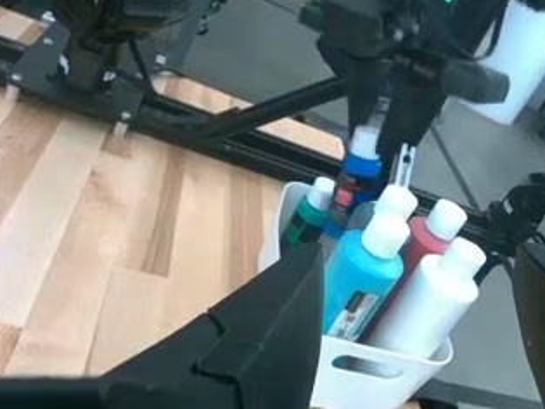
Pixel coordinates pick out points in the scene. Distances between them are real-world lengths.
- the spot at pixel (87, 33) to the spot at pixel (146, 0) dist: 7 cm
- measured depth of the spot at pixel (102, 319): 45 cm
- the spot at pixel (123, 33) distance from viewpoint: 60 cm
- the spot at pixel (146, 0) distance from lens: 57 cm
